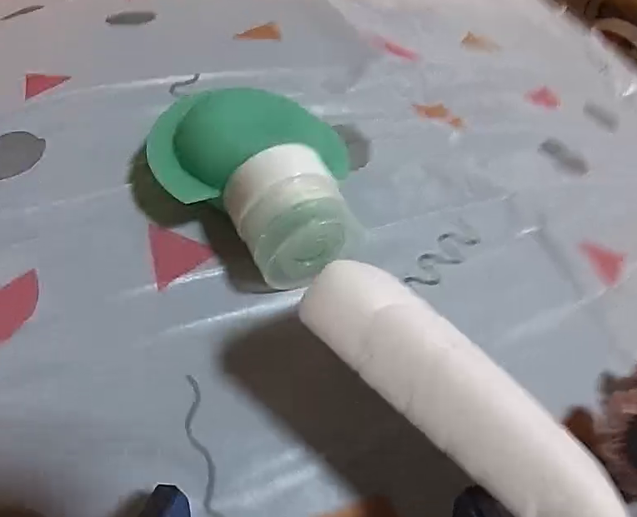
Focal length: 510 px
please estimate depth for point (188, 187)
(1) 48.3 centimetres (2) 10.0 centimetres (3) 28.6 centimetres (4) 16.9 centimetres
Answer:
4
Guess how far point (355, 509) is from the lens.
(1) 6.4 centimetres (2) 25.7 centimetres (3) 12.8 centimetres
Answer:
3
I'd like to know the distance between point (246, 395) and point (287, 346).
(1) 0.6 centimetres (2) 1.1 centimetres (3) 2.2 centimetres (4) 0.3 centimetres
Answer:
3
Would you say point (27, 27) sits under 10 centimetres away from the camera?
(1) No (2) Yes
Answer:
1
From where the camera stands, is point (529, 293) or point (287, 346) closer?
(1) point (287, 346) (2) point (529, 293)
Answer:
1
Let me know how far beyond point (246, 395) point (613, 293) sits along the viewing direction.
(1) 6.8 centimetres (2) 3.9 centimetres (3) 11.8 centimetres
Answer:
1
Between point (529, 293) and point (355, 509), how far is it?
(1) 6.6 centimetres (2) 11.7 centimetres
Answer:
2
